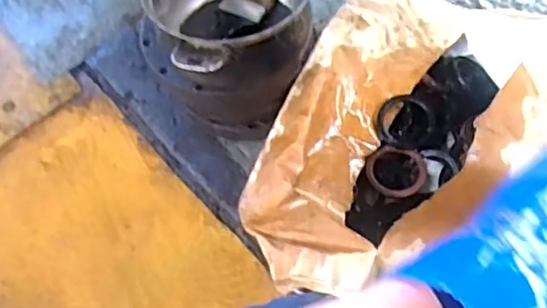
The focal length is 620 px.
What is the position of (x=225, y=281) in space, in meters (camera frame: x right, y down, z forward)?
(-0.071, 0.190, 0.930)

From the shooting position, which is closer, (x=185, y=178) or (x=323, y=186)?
(x=323, y=186)

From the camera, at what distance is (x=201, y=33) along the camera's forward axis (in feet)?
3.076

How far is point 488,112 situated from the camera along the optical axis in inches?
31.82

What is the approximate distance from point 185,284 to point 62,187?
272 mm

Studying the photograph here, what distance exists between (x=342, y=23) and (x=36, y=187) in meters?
0.570

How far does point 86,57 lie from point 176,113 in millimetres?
220

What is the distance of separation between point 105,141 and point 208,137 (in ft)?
0.610

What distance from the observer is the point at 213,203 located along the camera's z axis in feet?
3.185

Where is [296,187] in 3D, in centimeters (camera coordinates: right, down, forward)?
(3.1, 4.3, 81.7)

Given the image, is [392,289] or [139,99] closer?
[392,289]

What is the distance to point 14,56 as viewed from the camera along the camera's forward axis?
45.20 inches

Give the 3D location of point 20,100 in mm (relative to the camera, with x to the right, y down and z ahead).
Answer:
(-445, -95, 1110)

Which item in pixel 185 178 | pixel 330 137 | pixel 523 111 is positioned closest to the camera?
pixel 523 111

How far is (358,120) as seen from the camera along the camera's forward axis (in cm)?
91.4

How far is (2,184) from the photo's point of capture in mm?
1061

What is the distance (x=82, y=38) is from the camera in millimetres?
1156

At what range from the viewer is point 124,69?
3.577 feet

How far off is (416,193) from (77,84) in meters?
0.625

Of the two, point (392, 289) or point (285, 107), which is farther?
point (285, 107)

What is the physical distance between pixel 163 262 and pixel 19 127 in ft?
1.215

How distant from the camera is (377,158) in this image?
0.907 m

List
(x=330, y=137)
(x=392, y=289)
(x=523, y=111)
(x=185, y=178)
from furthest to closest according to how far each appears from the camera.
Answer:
(x=185, y=178), (x=330, y=137), (x=523, y=111), (x=392, y=289)
